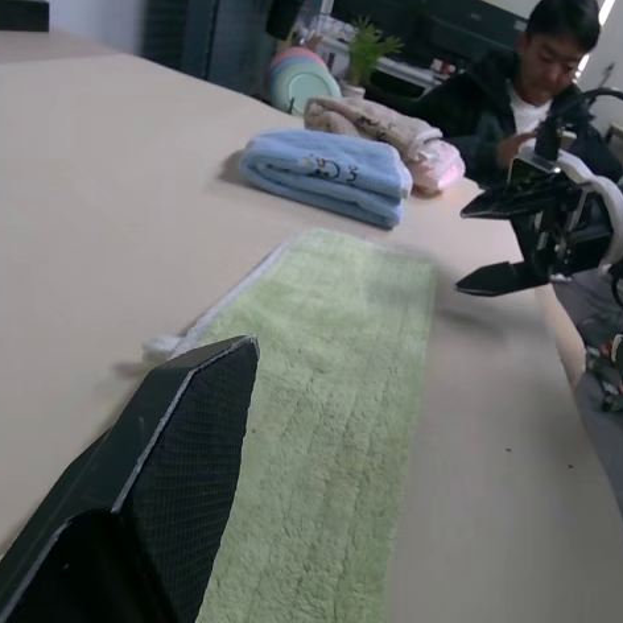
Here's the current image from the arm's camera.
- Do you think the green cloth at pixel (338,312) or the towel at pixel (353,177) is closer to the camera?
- the green cloth
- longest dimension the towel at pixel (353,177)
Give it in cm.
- approx. 15.5cm
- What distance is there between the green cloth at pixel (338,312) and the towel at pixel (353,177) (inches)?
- approx. 7.9in
